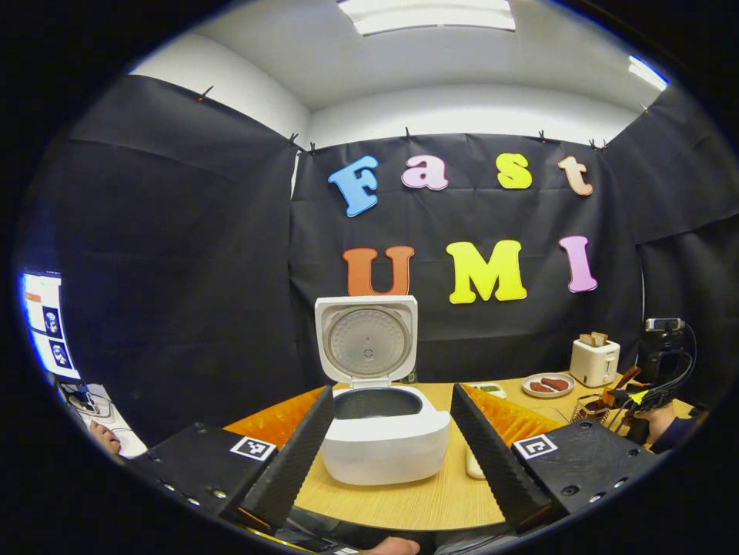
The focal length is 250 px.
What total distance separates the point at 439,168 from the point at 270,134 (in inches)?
32.97

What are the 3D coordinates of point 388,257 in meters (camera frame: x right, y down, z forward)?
(0.077, -0.093, 1.015)

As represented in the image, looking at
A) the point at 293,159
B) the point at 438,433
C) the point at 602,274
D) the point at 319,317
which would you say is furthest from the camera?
the point at 293,159

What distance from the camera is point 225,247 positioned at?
0.789 m

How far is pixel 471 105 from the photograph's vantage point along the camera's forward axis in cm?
124.0

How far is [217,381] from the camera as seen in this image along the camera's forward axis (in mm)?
685

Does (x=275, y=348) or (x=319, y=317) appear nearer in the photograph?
(x=319, y=317)

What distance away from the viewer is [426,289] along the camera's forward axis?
0.961 metres

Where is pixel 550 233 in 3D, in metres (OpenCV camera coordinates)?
(0.772, -0.225, 0.832)

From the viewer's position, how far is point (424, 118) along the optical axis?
1.357m

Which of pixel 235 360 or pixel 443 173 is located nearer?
pixel 235 360

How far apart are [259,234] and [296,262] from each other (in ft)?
0.736

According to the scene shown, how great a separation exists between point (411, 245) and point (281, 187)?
67.8 cm

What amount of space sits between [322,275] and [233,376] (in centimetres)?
60.4

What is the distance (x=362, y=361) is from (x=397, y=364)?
3.29 inches

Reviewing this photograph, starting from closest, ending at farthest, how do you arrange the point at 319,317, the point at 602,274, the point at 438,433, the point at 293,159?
the point at 438,433 → the point at 319,317 → the point at 602,274 → the point at 293,159

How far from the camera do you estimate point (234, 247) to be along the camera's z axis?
825 millimetres

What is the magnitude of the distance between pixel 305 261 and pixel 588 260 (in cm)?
125.9

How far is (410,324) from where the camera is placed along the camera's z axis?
1.745 feet

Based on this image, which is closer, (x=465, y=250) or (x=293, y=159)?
(x=465, y=250)

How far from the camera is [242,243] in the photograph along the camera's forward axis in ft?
2.817

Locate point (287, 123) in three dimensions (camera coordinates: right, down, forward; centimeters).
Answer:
(-66.8, -131.2, 144.5)

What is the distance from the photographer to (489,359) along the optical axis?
33.24 inches
